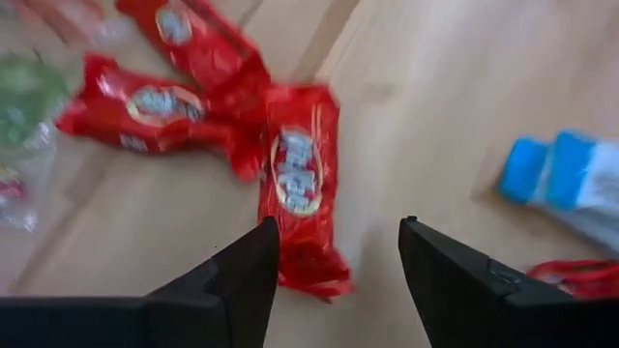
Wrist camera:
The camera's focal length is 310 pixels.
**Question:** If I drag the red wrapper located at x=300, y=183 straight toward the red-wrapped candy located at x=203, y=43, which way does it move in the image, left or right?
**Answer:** left

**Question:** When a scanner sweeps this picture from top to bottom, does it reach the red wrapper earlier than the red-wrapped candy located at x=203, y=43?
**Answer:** no

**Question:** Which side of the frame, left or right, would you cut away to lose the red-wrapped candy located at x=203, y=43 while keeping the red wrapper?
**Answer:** left

